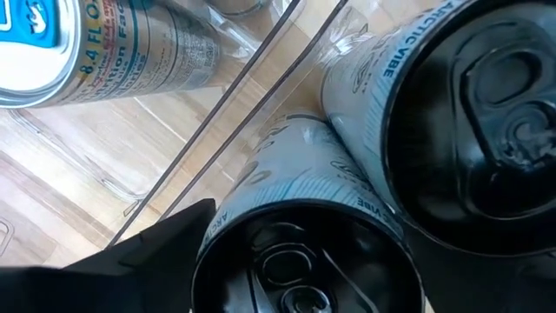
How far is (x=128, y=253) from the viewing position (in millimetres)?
62

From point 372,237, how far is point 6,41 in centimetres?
11.4

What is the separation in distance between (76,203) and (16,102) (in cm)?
20.0

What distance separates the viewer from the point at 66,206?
0.248 metres

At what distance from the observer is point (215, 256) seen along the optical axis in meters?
0.075

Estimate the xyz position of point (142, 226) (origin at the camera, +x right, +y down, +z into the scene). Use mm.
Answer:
(-122, 61, 248)

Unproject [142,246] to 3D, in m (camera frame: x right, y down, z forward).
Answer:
(-0.032, 0.021, 0.066)

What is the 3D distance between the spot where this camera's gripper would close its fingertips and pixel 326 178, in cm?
2.6

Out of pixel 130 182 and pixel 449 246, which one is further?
pixel 130 182

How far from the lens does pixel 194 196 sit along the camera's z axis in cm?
23.6

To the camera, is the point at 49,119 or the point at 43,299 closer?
the point at 43,299

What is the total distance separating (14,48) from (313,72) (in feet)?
0.527

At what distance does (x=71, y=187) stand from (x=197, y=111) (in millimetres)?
136

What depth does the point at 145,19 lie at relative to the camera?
105mm

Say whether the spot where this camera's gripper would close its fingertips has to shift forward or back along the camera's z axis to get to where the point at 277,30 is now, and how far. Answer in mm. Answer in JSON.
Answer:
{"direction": "forward", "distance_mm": 86}

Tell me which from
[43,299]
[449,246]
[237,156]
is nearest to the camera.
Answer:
[43,299]

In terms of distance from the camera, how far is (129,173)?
0.234 metres

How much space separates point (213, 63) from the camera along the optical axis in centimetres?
19.2

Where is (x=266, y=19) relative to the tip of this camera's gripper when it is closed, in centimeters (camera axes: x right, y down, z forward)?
(-2.0, -11.3, 8.4)

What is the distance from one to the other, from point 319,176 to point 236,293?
0.042 m

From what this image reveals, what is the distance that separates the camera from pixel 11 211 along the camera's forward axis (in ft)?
0.832

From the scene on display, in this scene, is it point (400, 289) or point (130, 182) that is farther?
point (130, 182)

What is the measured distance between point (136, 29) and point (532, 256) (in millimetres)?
133

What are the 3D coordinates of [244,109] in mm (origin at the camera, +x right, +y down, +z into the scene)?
(-27, -36, 213)

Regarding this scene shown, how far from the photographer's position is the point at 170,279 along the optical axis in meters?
0.072

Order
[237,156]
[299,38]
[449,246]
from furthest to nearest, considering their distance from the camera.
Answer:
[237,156] → [299,38] → [449,246]

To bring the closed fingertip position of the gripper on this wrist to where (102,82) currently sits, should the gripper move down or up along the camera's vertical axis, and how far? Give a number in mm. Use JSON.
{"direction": "up", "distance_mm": 44}
